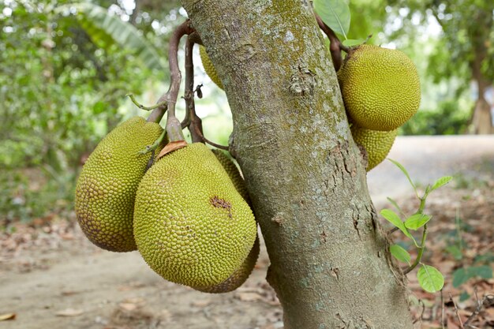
d(the fallen dry leaf located at 248,297, the young plant with leaves located at 412,226): 0.97 metres
camera-to-jackfruit located at 192,218 distance: 2.12 metres
greater camera distance (the young plant with leaves, the fallen dry leaf located at 248,297): The fallen dry leaf
the surface at 317,188 depth from viewpoint: 2.20 metres
the surface at 200,225 distance to camera: 2.12 metres
